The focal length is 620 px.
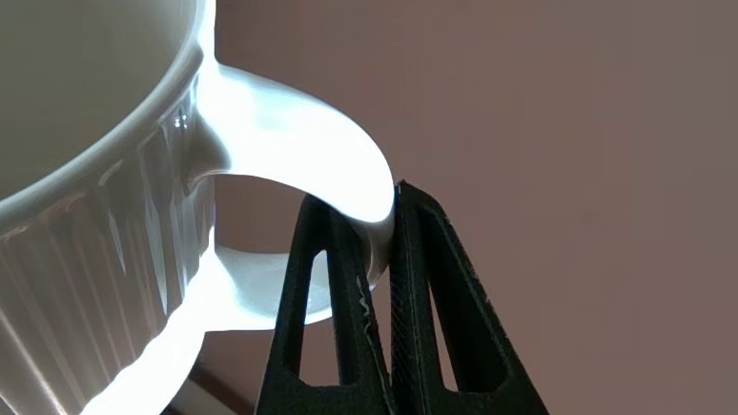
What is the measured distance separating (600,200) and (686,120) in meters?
0.08

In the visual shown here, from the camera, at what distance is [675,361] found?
0.53 metres

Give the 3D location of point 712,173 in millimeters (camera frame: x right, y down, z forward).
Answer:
(252, -25, 470)

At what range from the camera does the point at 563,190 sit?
507 millimetres

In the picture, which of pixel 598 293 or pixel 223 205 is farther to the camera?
pixel 223 205

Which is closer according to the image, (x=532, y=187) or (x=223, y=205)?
(x=532, y=187)

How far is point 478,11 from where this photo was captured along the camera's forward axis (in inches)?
18.91

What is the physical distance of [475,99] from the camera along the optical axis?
0.50 m

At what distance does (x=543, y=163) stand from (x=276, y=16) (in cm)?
25.6

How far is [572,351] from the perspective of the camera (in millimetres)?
552

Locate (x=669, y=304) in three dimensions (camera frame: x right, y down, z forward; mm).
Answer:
(243, 79, 513)

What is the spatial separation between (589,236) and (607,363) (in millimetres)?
121

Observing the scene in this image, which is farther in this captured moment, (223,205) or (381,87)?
(223,205)

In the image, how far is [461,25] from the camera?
48.7 centimetres

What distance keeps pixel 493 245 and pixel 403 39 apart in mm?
190

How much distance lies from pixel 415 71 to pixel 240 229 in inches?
9.42

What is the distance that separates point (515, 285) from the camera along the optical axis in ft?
1.80

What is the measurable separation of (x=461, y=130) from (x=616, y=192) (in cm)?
13.0

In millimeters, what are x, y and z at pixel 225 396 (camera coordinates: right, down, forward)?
(-164, 214, 682)

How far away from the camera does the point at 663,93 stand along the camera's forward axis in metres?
0.46

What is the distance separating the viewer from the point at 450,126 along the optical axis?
0.52 m
